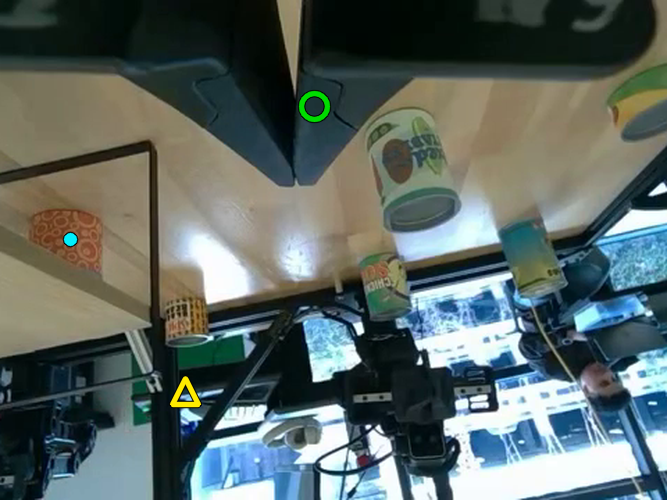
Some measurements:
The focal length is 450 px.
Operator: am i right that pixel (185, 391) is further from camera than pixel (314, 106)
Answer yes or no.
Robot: yes
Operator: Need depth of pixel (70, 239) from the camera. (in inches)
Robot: 16.2 inches
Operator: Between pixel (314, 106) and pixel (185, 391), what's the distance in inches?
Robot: 45.6 inches
